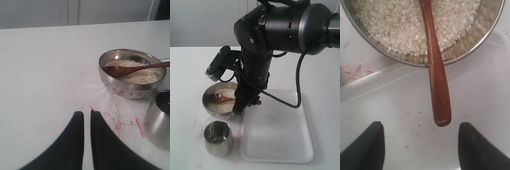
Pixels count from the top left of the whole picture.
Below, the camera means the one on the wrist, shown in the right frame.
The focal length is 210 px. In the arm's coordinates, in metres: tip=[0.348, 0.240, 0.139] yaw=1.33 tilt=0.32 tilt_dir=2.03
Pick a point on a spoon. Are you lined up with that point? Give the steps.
Spoon: at (437, 82)
Going straight down, the gripper lands at: (392, 100)
Offset right in the image ≈ 0.028 m
Offset up in the image ≈ 0.029 m
Image right, in the arm's axes = (cos(yaw), sin(yaw)) = (cos(1.33), sin(1.33)) = (0.238, 0.971)
Image up, in the arm's axes = (-sin(yaw), cos(yaw)) = (-0.971, 0.238)
Move = offset right * image right + offset up * image up = 0.028 * (0.238, 0.971) + 0.029 * (-0.971, 0.238) = (-0.021, 0.034) m
Goal = tip + move = (0.348, 0.240) + (-0.021, 0.034) = (0.327, 0.274) m
Distance to move = sqrt((-0.021)^2 + 0.034^2) = 0.040 m
Lined up (within 0.02 m)? 0.040 >= 0.02, so no
